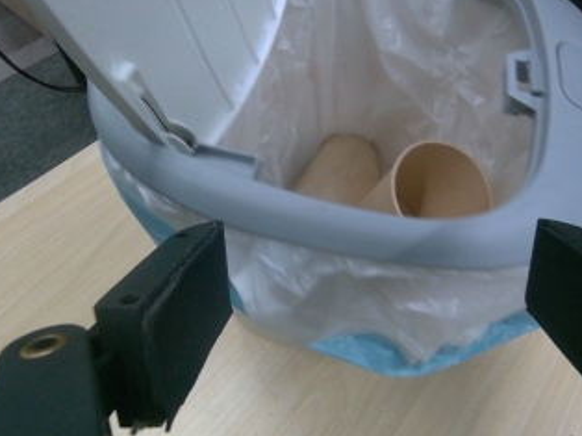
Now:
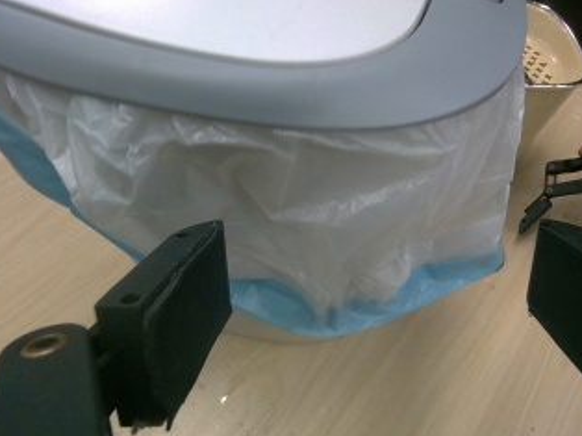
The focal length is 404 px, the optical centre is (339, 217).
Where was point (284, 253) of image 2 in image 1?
[398, 326]
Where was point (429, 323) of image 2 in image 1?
hidden
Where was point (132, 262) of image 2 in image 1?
hidden
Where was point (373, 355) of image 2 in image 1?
hidden
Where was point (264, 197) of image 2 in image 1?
[399, 297]
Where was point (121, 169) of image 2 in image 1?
[296, 290]
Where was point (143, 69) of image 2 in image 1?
[328, 220]
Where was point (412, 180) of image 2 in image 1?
hidden
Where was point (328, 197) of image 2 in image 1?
[454, 298]
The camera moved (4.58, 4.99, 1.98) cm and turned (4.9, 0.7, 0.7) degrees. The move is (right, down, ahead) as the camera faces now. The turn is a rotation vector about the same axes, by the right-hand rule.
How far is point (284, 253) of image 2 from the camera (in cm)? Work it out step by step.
In image 1: (398, 326)
Lens distortion: small
Corrected for the turn = (398, 326) rotated by (-4.9, -0.7, -0.7) degrees = (396, 363)
Shift in x = 396 - 284 = 112 px
Pixels from centre = 396 - 339 = 57 px
Depth = (focal length * move right - pixels from centre * move ahead) / shift = (404 * 4.58 - 57 * 1.98) / 112 = (1850.32 - 112.86) / 112 = 1737.46 / 112 = 15.5 cm
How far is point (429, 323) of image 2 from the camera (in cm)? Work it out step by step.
In image 1: hidden, so can't triangulate
Depth: about 33.4 cm
